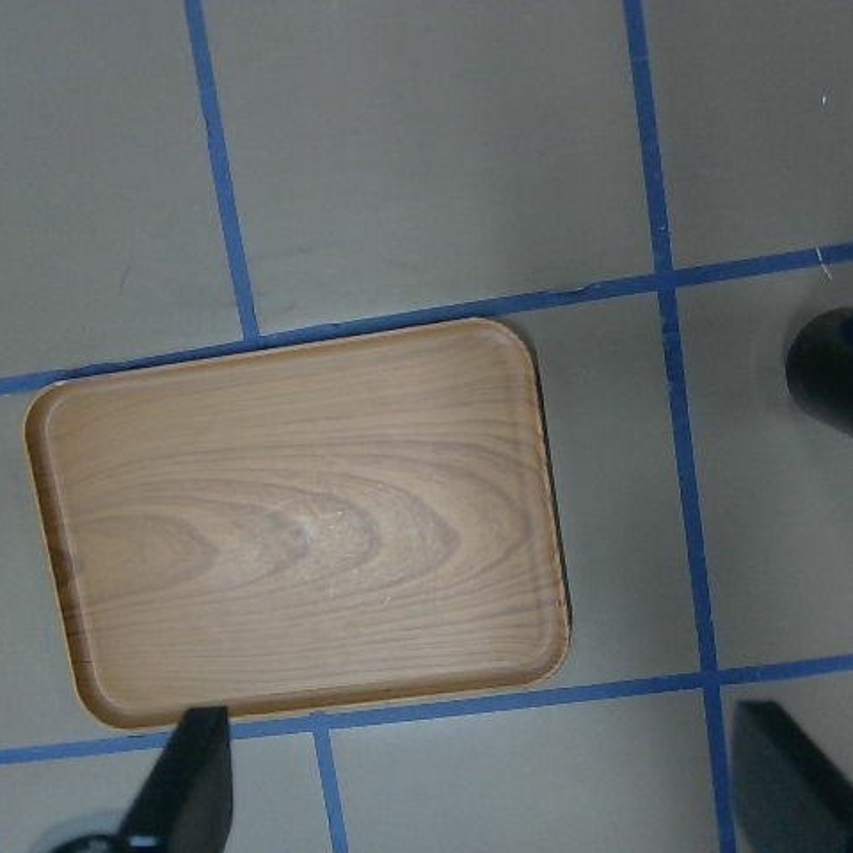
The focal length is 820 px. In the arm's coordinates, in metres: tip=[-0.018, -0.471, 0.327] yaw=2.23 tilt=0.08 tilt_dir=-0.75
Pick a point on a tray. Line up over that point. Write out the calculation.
Tray: pixel (313, 525)
Going straight down, the gripper lands at: (479, 460)
Gap right in the image ≈ -0.100 m
Gap up in the image ≈ -0.041 m
Image right, in the arm's axes = (cos(yaw), sin(yaw)) = (cos(2.23), sin(2.23)) = (-0.612, 0.790)
Image up, in the arm's axes = (-sin(yaw), cos(yaw)) = (-0.790, -0.612)
Move = gap right × image right + gap up × image up = -0.100 × (-0.612, 0.790) + (-0.041) × (-0.790, -0.612) = (0.094, -0.054) m
Goal = tip + move = (-0.018, -0.471) + (0.094, -0.054) = (0.076, -0.525) m
Distance to move = √(0.094² + (-0.054)²) = 0.108 m
Lined up before the move (within 0.02 m)? 0.108 ≥ 0.02, so no
